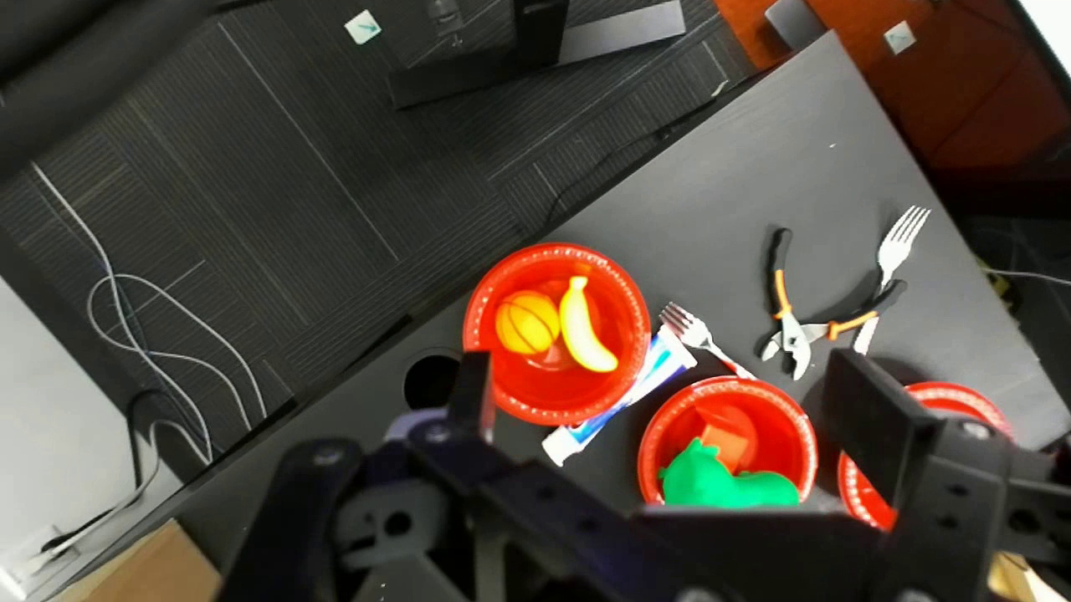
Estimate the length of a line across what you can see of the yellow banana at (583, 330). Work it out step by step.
Actual span ~ 8.3 cm
Endpoints: (568, 290), (598, 371)
Span in the image = sqrt((598 - 568)**2 + (371 - 290)**2) = 86 px
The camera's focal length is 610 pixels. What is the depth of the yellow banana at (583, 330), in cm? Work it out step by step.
Depth = focal length * actual span / span in the image = 610 * 8.3 / 86 = 58.9 cm
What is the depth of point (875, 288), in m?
0.63
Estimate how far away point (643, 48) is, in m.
1.27
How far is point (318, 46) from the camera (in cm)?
125.9
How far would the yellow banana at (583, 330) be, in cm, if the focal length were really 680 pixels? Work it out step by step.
Depth = focal length * actual span / span in the image = 680 * 8.3 / 86 = 65.6 cm
